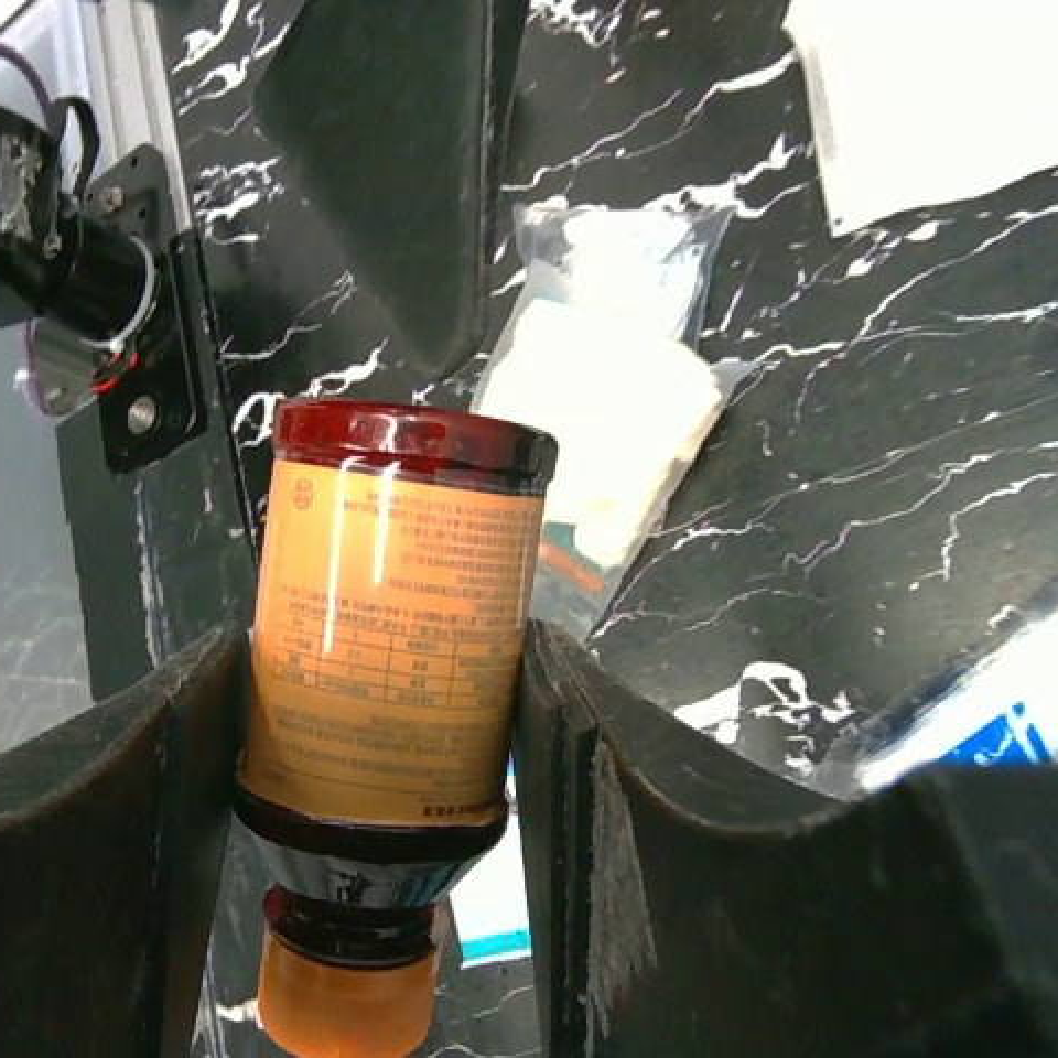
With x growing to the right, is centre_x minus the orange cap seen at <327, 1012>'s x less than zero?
no

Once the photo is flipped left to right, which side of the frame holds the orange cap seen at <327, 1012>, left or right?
right

